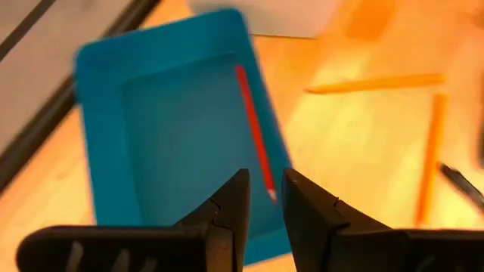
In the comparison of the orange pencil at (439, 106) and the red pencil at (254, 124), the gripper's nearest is the red pencil.
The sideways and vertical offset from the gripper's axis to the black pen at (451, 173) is 22.6cm right and 7.7cm down.
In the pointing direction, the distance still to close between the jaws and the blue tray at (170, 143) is 17.5cm.
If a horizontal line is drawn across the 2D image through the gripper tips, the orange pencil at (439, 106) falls above it.
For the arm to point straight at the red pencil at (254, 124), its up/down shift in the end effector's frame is 3.0cm down.
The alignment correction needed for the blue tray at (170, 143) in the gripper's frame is 9.8cm left and 4.9cm down.
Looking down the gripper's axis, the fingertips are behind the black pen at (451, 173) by 15.2cm.
